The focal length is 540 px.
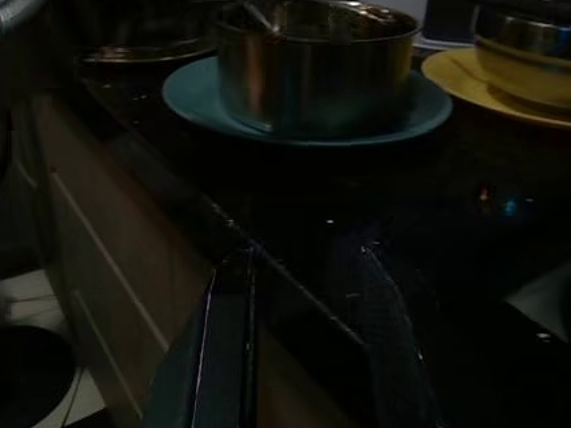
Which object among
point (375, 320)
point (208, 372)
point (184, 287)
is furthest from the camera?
point (184, 287)

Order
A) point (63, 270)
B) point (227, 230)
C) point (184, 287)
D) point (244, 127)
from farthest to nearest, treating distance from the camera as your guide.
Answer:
point (63, 270) > point (184, 287) > point (244, 127) > point (227, 230)

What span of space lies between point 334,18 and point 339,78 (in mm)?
123

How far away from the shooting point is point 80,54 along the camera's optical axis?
0.835 feet

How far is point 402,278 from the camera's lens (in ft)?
0.32

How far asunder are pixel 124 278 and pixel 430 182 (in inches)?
16.05

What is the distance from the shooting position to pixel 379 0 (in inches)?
23.59

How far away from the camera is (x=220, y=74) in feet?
1.21

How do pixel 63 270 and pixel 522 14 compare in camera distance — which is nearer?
pixel 522 14

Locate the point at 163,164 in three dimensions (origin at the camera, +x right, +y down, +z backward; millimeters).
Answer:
(-78, -32, -338)

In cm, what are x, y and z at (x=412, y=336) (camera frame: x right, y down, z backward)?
(1.9, 1.8, -8.2)

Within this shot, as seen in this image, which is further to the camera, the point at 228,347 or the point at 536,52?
the point at 536,52

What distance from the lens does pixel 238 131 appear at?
348 mm

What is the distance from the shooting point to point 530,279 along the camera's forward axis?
0.30 metres

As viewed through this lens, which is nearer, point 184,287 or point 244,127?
point 244,127

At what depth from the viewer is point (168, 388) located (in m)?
0.07

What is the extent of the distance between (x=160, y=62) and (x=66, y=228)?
464 mm

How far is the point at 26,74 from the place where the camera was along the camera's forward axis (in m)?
0.24

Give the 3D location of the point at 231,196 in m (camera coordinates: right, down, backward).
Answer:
(-0.031, -0.010, -0.302)

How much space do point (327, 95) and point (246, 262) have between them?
254 mm

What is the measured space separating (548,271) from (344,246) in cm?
12.7

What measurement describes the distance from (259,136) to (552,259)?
187mm

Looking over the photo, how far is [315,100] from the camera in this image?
0.34m
